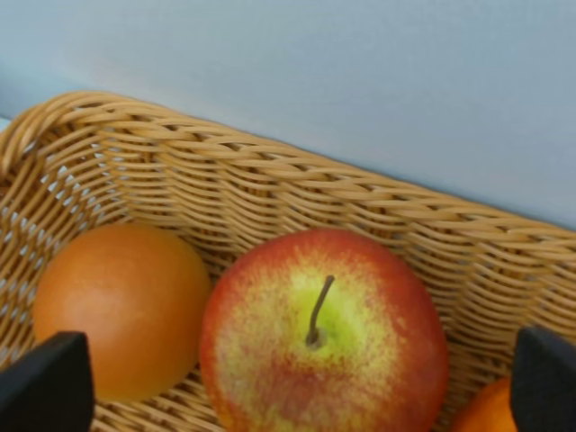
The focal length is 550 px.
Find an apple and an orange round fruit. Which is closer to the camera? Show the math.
Apple: at (322, 337), depth ~ 17.2 cm
Orange round fruit: at (129, 283), depth ~ 19.8 cm
Depths: 17.2 < 19.8
Closer: apple
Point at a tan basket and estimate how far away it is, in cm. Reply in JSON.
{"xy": [91, 159], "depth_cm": 22.0}
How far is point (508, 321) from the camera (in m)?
0.21
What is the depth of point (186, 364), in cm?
21.1
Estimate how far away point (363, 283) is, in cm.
17.8
